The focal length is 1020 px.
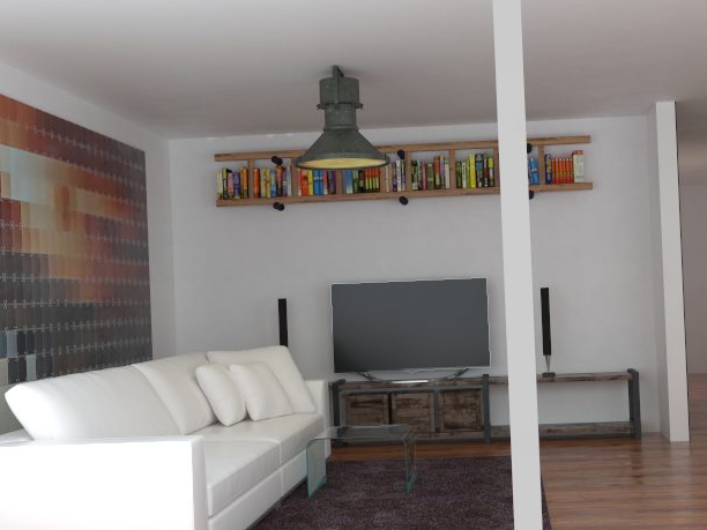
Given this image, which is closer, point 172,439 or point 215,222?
point 172,439

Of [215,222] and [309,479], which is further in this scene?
[215,222]

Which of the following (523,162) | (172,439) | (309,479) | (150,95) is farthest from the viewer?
(150,95)

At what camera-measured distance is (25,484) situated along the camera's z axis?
13.6 feet

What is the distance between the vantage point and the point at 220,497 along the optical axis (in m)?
4.42

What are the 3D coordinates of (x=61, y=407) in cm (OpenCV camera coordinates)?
(-124, 61, 450)

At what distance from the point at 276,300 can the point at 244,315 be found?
29 centimetres

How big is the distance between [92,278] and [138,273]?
32.5 inches

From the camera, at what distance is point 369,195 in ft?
26.7

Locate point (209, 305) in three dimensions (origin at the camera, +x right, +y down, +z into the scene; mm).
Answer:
(-1159, 330, 8445)

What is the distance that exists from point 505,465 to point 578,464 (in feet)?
1.58

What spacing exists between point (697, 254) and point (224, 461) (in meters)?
9.93

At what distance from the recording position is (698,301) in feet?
43.4

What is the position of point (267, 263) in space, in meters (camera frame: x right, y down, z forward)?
(-0.69, -0.01, 8.39)

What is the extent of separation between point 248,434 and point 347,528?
0.99m

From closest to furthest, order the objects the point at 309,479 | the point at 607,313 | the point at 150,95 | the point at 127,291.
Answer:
1. the point at 309,479
2. the point at 150,95
3. the point at 127,291
4. the point at 607,313

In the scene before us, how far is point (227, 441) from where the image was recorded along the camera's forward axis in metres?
5.44

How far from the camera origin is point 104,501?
4.11 metres

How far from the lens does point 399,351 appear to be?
8.01m

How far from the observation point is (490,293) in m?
8.11

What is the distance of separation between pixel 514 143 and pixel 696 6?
2.31m

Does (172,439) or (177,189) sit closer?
(172,439)

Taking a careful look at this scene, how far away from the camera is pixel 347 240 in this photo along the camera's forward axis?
27.2ft
